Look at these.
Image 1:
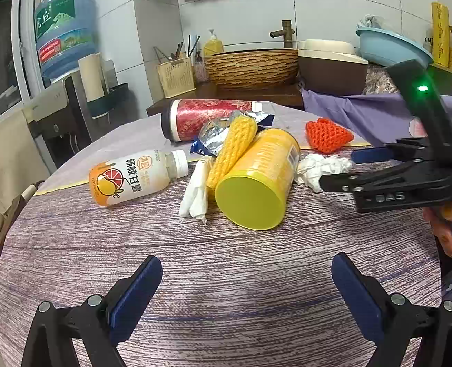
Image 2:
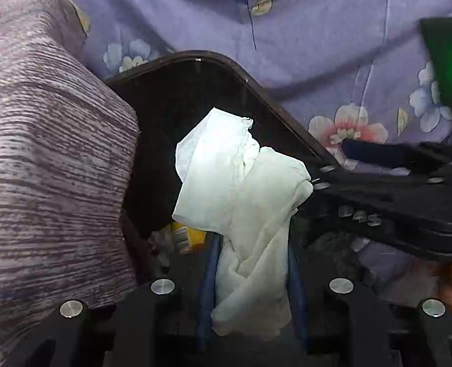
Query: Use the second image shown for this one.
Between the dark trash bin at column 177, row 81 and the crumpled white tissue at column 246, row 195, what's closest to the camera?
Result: The crumpled white tissue
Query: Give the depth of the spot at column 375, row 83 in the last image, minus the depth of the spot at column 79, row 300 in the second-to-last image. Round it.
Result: 11 in
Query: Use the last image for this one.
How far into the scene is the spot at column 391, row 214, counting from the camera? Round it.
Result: 4 in
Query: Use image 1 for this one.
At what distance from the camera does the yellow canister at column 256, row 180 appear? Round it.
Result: 7 in
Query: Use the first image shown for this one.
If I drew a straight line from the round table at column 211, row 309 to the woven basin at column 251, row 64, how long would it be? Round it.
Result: 27 in
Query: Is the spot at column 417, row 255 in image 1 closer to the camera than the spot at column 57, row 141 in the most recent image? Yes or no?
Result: No
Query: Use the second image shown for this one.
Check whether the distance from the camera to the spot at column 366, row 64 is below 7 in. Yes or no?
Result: No
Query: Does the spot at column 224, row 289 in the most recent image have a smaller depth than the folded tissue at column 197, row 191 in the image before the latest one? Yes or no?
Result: Yes
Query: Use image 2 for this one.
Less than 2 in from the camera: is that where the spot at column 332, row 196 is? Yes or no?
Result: No
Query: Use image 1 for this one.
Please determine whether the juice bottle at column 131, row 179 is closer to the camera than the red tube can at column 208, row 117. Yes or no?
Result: Yes
